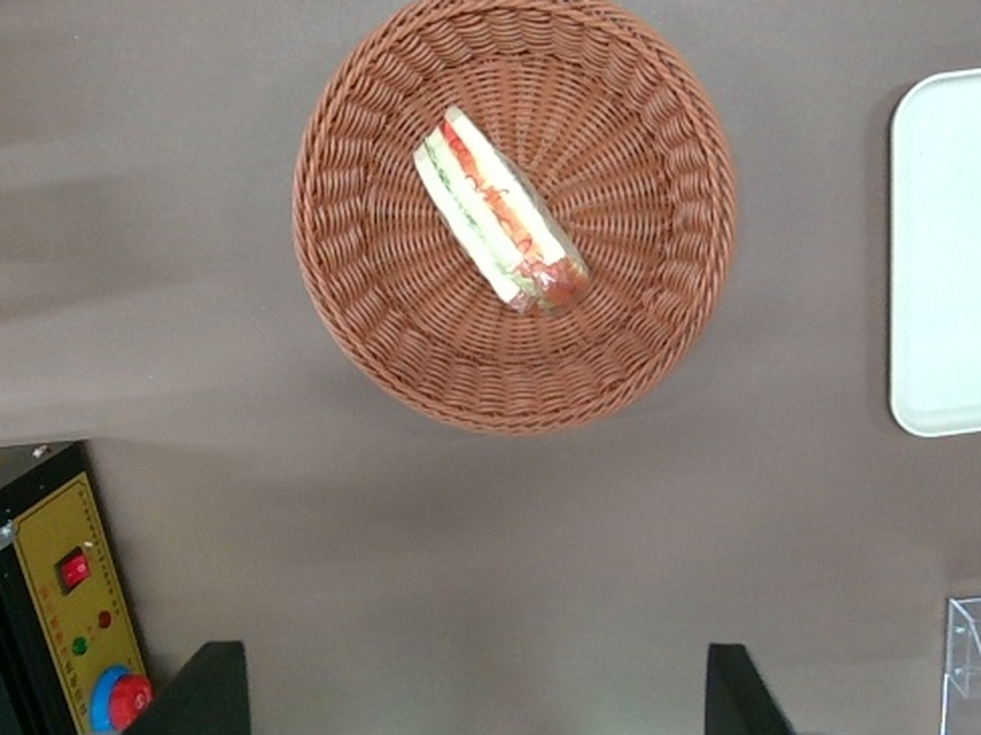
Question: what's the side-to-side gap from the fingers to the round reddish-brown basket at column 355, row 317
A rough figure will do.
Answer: My estimate is 12 cm left.

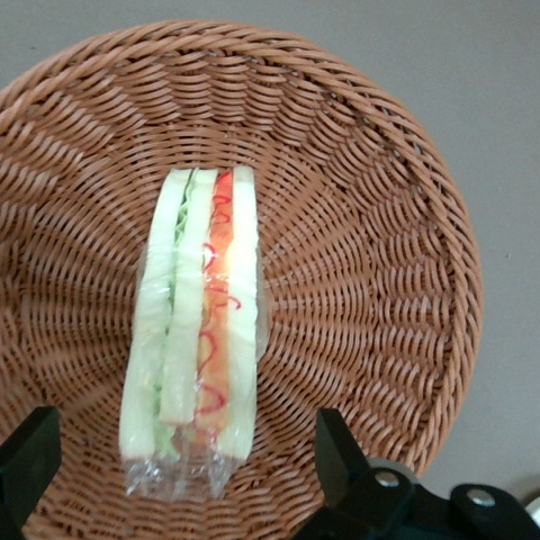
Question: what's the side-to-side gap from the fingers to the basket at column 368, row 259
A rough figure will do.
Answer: My estimate is 10 cm right.

